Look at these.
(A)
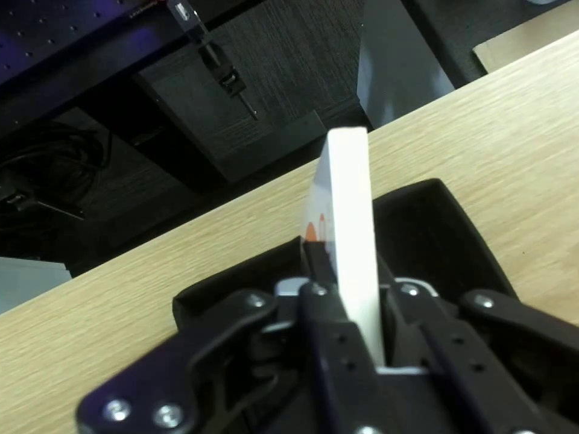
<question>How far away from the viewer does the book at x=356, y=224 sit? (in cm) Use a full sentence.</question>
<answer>Seen from the camera, the book at x=356, y=224 lies at a depth of 14.1 centimetres.</answer>
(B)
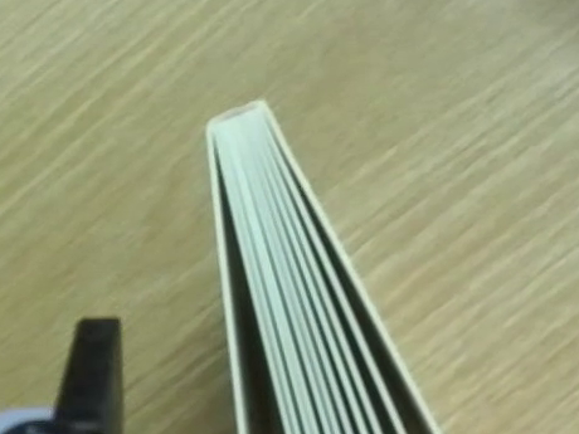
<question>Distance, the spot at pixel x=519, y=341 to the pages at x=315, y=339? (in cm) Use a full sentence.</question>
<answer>Measured in 3D, the distance from the spot at pixel x=519, y=341 to the pages at x=315, y=339 is 11.8 centimetres.</answer>
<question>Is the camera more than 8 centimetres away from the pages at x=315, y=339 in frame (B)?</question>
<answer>yes</answer>
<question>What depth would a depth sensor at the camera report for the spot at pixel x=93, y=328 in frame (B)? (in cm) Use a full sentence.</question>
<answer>The spot at pixel x=93, y=328 in frame (B) is at a depth of 14.8 centimetres.</answer>
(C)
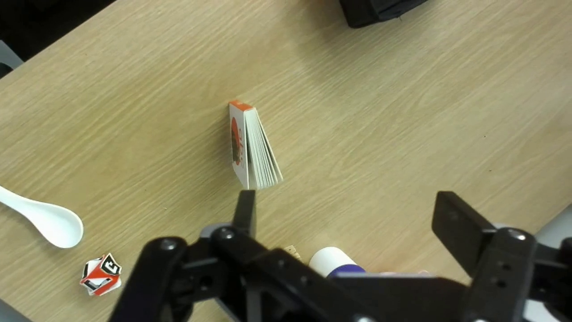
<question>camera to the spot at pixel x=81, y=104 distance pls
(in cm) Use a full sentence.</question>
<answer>The estimated depth of the spot at pixel x=81, y=104 from the camera is 37.8 centimetres.</answer>
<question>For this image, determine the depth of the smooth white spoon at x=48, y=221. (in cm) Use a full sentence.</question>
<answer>The camera sees the smooth white spoon at x=48, y=221 at a depth of 39.4 centimetres.</answer>
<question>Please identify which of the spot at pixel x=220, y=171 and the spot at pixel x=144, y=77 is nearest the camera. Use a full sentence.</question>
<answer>Comparing the spot at pixel x=220, y=171 with the spot at pixel x=144, y=77, the nearer to the camera is the spot at pixel x=144, y=77.</answer>
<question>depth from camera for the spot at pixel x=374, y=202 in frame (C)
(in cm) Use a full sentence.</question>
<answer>The distance between the camera and the spot at pixel x=374, y=202 in frame (C) comes out to 54.6 centimetres.</answer>
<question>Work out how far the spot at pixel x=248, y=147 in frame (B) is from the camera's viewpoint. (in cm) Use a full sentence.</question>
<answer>The distance between the camera and the spot at pixel x=248, y=147 in frame (B) comes out to 18.2 centimetres.</answer>
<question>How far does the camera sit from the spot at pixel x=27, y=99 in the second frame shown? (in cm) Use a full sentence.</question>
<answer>The depth at the spot at pixel x=27, y=99 in the second frame shown is 30.2 centimetres.</answer>
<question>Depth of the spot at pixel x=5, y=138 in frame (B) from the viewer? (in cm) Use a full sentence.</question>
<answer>The spot at pixel x=5, y=138 in frame (B) sits 29.9 centimetres from the camera.</answer>
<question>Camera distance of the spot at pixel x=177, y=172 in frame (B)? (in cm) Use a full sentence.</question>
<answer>The spot at pixel x=177, y=172 in frame (B) has a depth from the camera of 29.2 centimetres.</answer>
